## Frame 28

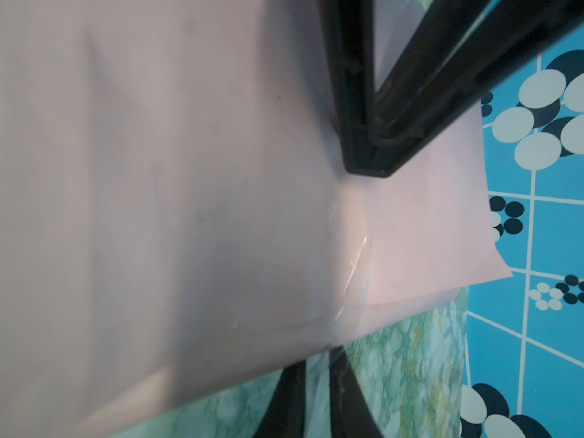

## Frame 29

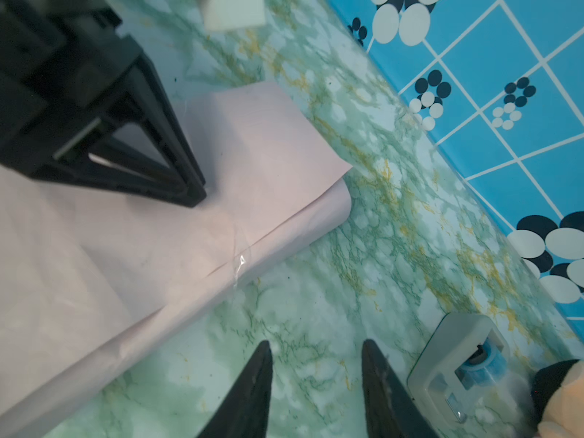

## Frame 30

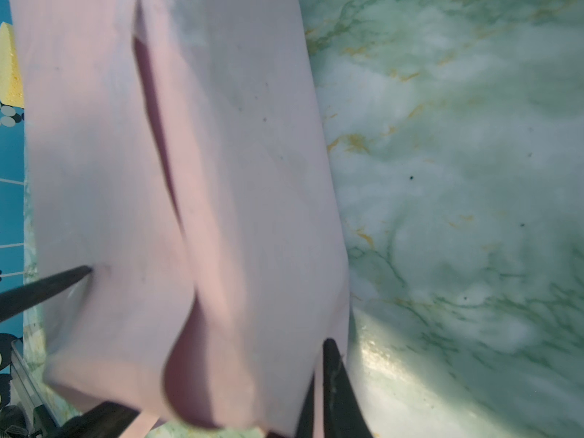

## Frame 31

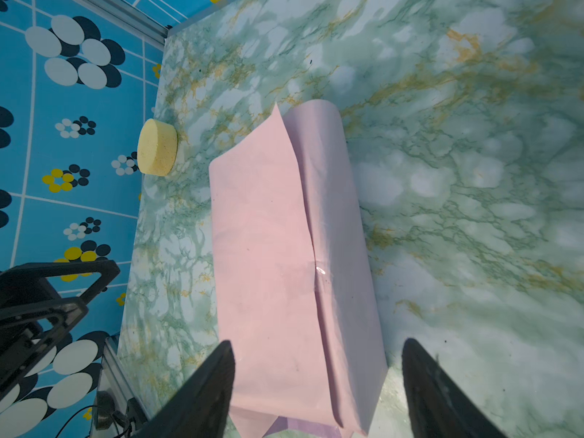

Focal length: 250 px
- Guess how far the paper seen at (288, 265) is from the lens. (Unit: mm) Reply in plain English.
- Its depth is about 179 mm.
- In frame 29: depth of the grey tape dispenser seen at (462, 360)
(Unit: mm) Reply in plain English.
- About 246 mm from the camera.
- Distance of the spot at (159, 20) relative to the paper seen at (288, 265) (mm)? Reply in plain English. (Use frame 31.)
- 684 mm or so.
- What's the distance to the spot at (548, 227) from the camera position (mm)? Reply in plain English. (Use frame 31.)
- Roughly 140 mm.
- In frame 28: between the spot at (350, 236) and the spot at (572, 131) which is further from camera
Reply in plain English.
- That's the spot at (572, 131).
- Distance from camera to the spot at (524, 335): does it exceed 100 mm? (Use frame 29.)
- Yep
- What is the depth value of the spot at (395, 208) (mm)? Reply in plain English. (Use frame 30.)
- I'd say 102 mm.
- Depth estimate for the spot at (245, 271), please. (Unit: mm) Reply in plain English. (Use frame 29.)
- Maybe 181 mm.
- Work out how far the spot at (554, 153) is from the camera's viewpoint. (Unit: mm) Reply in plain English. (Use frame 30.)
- Maybe 71 mm.
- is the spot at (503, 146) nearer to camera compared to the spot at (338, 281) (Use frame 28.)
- Nope
